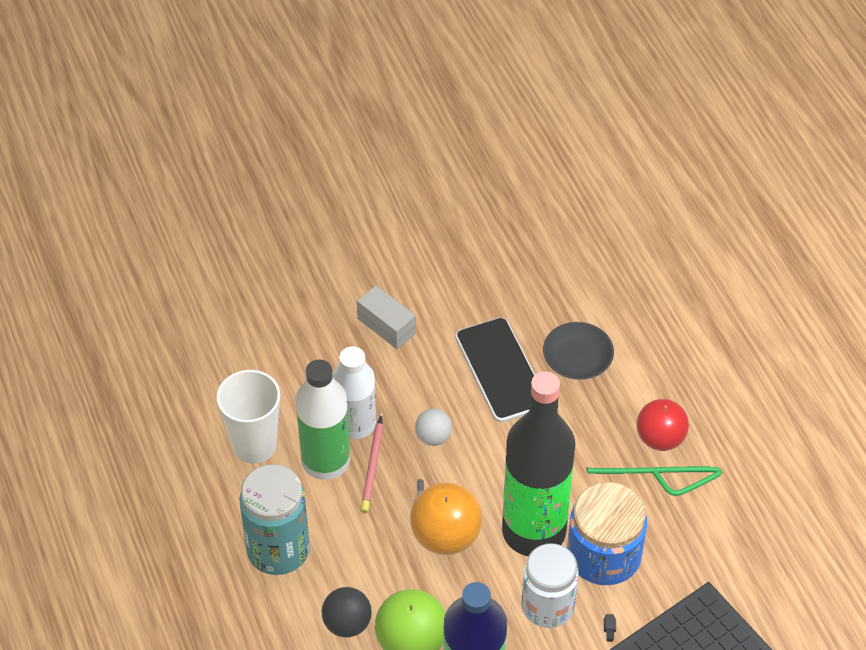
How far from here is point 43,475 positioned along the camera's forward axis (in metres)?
2.452

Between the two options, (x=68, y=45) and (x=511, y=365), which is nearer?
(x=511, y=365)

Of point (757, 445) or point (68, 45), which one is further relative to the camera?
point (68, 45)

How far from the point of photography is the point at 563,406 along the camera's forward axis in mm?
2512

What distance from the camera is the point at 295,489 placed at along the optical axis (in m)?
2.282

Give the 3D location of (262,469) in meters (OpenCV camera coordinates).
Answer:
(-0.192, 0.162, 2.298)

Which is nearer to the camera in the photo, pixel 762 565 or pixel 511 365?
pixel 762 565

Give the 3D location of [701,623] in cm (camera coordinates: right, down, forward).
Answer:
(30.4, 33.8, 231.5)

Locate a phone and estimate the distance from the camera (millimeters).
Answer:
[498,367], 2536 millimeters

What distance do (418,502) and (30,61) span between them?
93.8 cm

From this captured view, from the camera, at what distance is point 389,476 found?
8.043ft

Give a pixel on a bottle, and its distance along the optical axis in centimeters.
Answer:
(475, 621), 214.2 centimeters

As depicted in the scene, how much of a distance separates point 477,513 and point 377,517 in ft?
0.440

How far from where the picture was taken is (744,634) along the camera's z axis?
7.568ft

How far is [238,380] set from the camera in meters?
2.418

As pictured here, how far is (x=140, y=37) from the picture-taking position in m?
2.885

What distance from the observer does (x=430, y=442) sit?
2.453 m

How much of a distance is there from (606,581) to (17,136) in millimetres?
1033

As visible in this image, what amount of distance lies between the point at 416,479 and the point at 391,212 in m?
0.415
